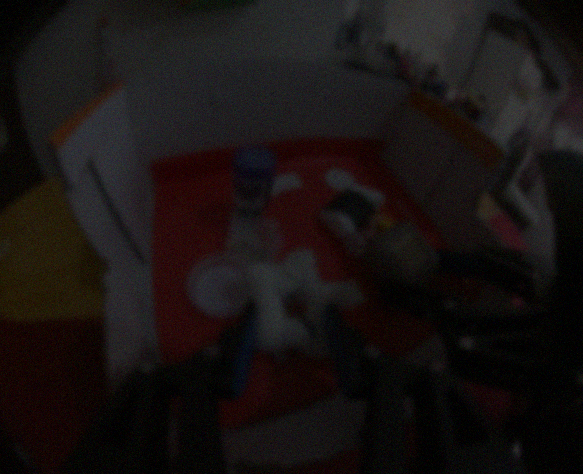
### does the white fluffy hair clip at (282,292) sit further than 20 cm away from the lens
No.

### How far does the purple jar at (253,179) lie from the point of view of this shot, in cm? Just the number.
12.2

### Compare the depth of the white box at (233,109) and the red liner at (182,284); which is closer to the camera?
red liner

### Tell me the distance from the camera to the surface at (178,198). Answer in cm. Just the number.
16.9

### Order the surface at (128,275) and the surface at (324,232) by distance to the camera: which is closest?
surface at (128,275)

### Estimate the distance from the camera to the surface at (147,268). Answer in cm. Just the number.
13.2

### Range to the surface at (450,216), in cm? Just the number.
18.2

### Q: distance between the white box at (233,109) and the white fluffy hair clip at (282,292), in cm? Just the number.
15.0

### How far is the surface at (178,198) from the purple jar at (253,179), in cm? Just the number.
8.9

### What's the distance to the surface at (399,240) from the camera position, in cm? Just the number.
13.6

